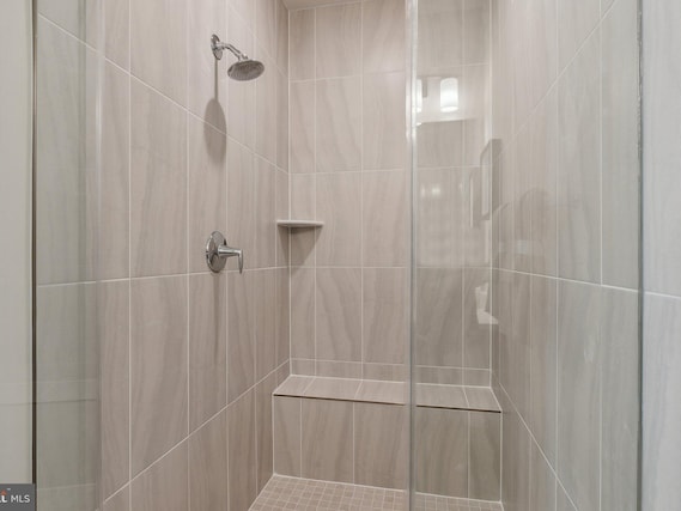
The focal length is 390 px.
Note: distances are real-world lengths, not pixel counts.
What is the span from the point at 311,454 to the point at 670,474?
5.24 feet

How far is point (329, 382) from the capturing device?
1951mm

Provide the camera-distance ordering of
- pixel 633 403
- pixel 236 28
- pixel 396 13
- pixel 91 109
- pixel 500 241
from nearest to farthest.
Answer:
pixel 633 403, pixel 91 109, pixel 500 241, pixel 236 28, pixel 396 13

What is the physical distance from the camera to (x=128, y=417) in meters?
0.90

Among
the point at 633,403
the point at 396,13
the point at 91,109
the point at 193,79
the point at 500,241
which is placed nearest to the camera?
the point at 633,403

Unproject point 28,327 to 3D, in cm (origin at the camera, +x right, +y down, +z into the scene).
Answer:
(-46, 11, 57)

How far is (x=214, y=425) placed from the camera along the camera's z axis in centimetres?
127

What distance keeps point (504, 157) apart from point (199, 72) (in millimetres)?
955

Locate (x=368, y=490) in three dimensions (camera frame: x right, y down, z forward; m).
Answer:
(0.12, 1.04, 1.72)

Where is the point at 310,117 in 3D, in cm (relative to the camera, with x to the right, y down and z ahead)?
(-16, -71, 201)

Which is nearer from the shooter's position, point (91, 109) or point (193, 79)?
point (91, 109)

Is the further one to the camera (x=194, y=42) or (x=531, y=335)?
(x=194, y=42)

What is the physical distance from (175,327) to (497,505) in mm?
879

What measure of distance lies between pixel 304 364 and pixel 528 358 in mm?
1435

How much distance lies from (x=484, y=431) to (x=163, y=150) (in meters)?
1.02

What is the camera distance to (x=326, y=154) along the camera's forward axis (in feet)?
6.55

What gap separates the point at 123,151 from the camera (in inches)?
35.0

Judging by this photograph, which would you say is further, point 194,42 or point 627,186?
point 194,42

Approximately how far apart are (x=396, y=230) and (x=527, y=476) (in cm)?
131

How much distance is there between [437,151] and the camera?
0.81 m

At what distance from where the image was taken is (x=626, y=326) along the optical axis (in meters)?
0.51

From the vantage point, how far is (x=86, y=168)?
638mm

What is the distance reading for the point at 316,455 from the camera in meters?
1.79
